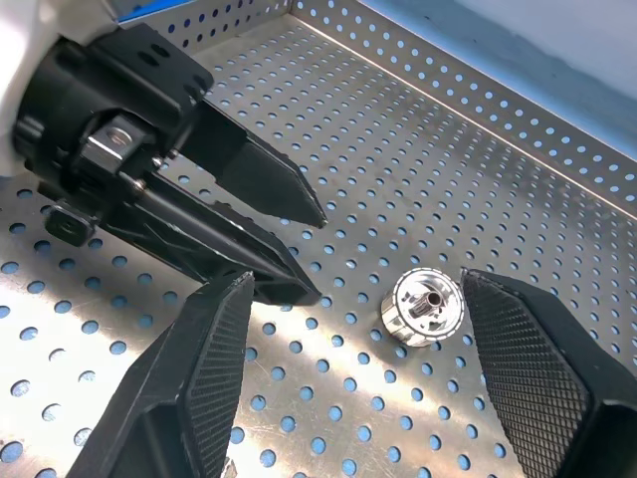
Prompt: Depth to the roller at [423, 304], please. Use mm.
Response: About 224 mm.

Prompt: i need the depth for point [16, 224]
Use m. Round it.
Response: About 0.20 m.

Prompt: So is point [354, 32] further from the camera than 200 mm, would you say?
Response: Yes.

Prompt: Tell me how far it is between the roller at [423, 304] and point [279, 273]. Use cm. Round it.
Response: About 12 cm.

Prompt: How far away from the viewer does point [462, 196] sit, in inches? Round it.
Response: About 14 in.

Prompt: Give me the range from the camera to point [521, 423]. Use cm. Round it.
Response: About 7 cm.

